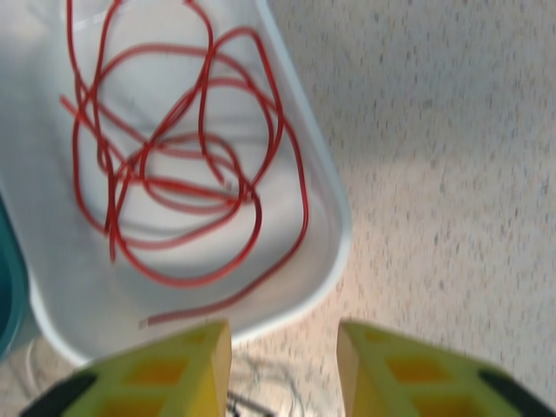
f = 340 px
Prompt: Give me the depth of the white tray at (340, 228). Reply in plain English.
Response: In camera coordinates, the white tray at (340, 228) has a depth of 16.9 centimeters.

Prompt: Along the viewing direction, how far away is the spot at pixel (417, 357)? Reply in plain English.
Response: Relative to the camera, the spot at pixel (417, 357) sits at a depth of 7.1 centimeters.

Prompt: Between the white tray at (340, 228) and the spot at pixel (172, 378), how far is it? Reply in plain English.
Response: The distance separating the spot at pixel (172, 378) and the white tray at (340, 228) is roughly 11.5 centimeters.

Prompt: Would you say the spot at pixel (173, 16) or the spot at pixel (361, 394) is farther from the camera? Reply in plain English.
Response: Between the spot at pixel (173, 16) and the spot at pixel (361, 394), the more distant from the lens is the spot at pixel (173, 16).

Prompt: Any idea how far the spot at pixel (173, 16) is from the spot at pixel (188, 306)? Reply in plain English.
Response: A straight line from the spot at pixel (173, 16) to the spot at pixel (188, 306) would be 20.1 centimeters long.

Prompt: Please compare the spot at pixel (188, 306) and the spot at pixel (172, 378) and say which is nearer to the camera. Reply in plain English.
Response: Looking at the spot at pixel (188, 306) and the spot at pixel (172, 378), what sits nearer the lens is the spot at pixel (172, 378).

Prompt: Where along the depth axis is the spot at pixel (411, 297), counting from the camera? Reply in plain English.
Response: The camera sees the spot at pixel (411, 297) at a depth of 23.1 centimeters.

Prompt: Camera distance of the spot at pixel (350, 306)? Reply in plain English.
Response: The spot at pixel (350, 306) lies at roughly 23.0 centimeters from the camera.

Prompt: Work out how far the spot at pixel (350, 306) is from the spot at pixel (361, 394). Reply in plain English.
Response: The spot at pixel (361, 394) lies at a distance from the spot at pixel (350, 306) of about 16.7 centimeters.

